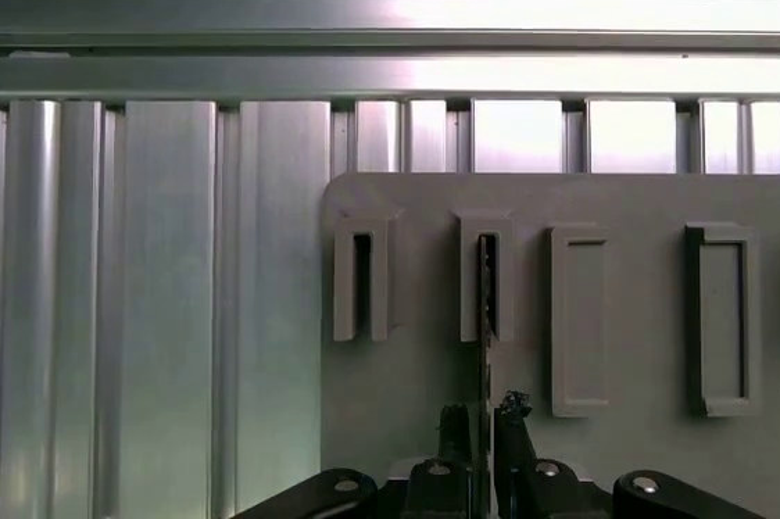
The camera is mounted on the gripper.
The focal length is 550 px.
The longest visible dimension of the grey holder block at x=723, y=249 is 6 cm.
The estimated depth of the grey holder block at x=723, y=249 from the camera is 17 cm.
